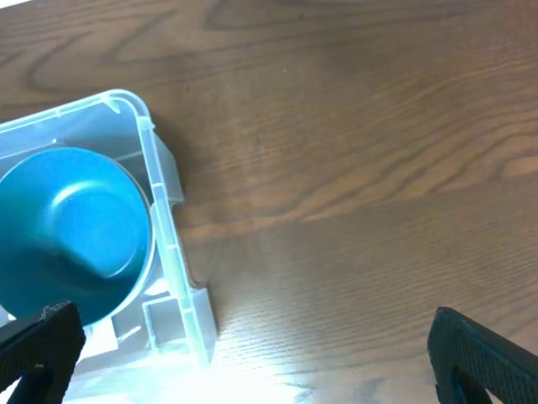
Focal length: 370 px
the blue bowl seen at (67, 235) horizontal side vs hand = Left
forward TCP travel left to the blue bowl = 27.1 cm
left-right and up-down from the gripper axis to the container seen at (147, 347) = Left: 11.9 cm; down: 25.2 cm
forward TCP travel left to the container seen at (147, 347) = 23.4 cm
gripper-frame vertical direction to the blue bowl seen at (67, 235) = Down
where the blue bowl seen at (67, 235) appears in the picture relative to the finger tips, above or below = Above
